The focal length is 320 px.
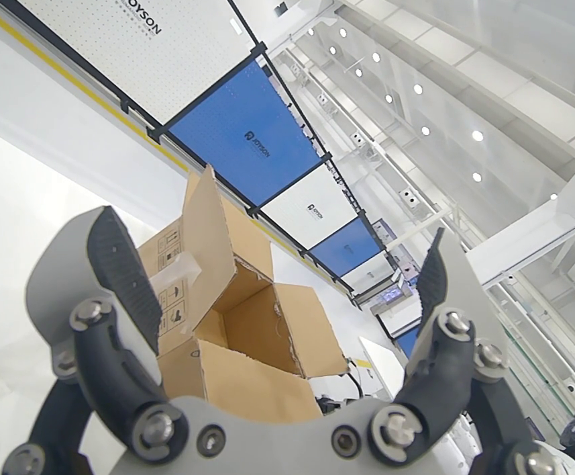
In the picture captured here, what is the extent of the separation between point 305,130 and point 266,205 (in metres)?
1.03

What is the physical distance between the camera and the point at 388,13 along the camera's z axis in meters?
8.78

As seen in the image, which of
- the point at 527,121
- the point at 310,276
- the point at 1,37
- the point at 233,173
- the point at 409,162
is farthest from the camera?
the point at 409,162

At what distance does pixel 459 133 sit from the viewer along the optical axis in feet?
28.18

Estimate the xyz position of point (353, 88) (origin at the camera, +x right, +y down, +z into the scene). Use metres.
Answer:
(2.096, -4.695, 9.824)

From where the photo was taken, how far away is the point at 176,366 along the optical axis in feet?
1.34

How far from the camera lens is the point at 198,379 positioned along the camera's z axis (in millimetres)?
381

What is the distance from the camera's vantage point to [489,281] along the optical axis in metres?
7.34

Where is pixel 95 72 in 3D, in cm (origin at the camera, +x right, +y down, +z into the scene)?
(-132.6, -113.0, 205.7)

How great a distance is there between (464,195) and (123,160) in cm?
920.4

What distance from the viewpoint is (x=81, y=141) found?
5.569ft

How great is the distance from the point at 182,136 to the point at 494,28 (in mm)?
8744

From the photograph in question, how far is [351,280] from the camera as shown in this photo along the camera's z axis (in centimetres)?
651.5

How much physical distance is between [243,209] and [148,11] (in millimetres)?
2127

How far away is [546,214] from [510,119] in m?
2.58

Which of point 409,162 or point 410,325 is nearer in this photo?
point 410,325

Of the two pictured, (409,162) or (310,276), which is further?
(409,162)

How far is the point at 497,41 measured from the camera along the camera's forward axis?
750.2 centimetres

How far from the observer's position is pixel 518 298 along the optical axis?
28.374ft

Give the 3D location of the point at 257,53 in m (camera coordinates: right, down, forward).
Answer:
(-0.232, -1.448, 2.409)

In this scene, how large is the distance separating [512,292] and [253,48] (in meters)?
9.41

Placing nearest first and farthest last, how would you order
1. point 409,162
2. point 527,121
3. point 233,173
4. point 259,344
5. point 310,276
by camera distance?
point 259,344 → point 233,173 → point 310,276 → point 527,121 → point 409,162

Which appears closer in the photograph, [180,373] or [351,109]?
[180,373]
